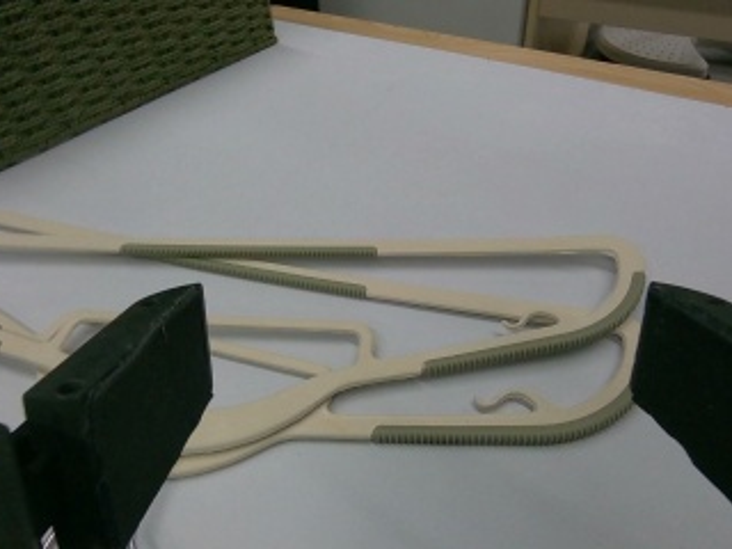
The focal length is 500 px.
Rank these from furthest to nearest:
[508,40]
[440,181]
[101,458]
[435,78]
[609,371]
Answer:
[508,40] → [435,78] → [440,181] → [609,371] → [101,458]

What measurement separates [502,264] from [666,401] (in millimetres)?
178

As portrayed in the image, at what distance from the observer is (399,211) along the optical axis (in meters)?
0.305

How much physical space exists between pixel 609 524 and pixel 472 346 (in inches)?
3.32

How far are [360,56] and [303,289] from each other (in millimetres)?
324

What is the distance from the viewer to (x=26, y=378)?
234mm

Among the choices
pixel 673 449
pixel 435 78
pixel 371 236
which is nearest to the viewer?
pixel 673 449

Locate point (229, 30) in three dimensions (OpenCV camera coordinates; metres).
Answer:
(-0.133, -0.239, 0.487)

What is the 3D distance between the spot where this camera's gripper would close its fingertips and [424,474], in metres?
0.101

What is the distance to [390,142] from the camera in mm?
367

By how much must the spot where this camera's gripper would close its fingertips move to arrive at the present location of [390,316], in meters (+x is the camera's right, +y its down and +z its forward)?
(0.001, 0.014, 0.132)

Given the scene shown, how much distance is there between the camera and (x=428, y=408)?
206 mm

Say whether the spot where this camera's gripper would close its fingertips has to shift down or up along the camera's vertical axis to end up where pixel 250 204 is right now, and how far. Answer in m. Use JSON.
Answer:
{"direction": "up", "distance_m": 0.051}

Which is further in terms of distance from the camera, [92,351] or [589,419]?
[589,419]

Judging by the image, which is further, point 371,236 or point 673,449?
point 371,236

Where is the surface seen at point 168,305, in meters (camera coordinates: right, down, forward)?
(-0.034, 0.005, 0.086)

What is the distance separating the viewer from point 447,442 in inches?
7.62

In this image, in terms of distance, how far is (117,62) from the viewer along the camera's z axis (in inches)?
16.22

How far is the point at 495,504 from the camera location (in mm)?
175

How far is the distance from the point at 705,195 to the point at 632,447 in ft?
0.611

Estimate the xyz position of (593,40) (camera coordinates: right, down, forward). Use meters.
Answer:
(0.807, -0.831, 1.731)

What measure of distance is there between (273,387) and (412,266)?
0.099 metres

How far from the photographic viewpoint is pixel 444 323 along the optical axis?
238 millimetres

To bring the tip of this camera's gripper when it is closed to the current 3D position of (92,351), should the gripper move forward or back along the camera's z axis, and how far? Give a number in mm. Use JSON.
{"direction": "back", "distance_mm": 39}

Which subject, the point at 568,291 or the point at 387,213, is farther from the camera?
the point at 387,213

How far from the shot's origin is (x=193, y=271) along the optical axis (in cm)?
28.0

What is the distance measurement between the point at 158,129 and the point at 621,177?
35.1cm
